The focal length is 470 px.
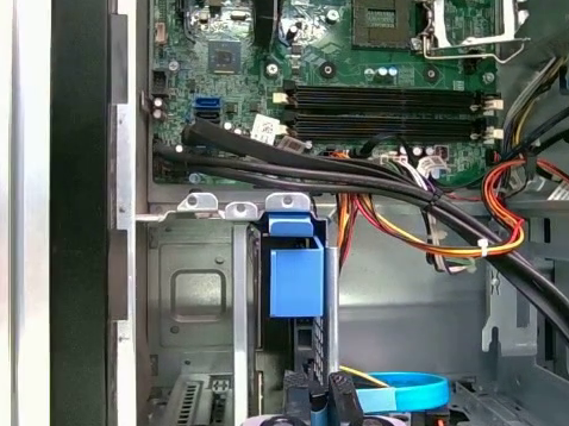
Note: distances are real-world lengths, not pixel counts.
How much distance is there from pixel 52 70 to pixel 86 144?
0.03m

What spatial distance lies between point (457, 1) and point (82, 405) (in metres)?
0.34

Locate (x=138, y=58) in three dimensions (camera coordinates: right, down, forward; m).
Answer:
(-0.090, -0.095, 0.289)

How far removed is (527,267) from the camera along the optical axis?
24.7 centimetres

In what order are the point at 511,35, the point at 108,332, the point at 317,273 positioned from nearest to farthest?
the point at 108,332
the point at 317,273
the point at 511,35

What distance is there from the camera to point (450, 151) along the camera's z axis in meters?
0.33

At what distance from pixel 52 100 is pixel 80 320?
2.92 inches

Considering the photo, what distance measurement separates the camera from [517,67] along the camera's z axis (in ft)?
1.15

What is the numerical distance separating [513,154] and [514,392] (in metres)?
0.17

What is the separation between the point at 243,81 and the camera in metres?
0.32

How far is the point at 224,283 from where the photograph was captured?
1.091 ft

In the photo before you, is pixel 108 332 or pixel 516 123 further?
pixel 516 123

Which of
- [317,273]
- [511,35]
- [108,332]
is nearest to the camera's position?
[108,332]

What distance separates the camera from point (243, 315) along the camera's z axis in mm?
184

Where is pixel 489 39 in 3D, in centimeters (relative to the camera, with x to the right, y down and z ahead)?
(14.2, -11.9, 31.9)

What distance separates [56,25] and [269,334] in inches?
5.30

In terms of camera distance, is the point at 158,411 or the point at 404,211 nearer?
the point at 158,411

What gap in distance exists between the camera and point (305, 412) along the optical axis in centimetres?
13.5

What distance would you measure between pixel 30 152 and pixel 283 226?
9.09 inches

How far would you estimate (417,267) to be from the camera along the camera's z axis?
0.35 meters

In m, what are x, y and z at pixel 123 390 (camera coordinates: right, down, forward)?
(-0.057, 0.063, 0.167)

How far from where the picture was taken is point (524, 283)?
0.25 metres

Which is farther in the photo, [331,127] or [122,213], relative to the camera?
[331,127]
